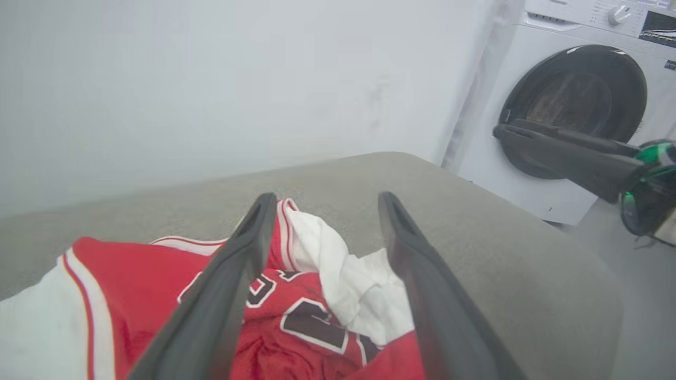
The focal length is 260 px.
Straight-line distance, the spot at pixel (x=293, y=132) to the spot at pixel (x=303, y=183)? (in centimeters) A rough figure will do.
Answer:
28 cm.
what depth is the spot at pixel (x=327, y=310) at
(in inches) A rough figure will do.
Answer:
7 in.
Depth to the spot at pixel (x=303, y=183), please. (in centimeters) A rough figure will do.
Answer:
43 cm.
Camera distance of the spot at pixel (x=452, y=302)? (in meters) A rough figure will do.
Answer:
0.06 m.
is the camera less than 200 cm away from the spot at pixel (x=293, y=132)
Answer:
Yes.
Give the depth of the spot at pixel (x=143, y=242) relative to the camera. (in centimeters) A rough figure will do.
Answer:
27 cm.
